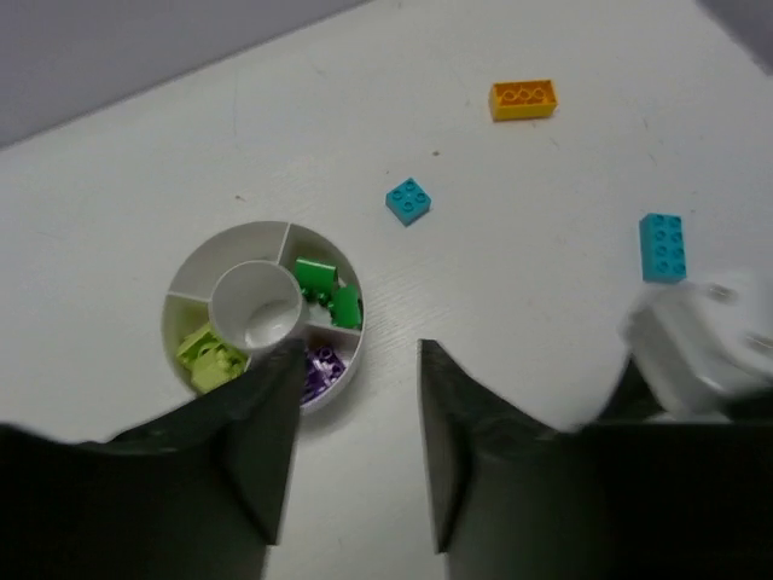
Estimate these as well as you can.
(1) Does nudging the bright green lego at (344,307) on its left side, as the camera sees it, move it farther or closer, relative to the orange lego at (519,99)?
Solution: closer
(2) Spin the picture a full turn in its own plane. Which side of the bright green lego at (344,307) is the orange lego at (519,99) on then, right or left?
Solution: right
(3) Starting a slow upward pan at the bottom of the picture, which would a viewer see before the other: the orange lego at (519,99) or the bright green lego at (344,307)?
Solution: the bright green lego
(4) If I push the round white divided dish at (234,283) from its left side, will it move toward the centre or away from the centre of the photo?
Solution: toward the centre
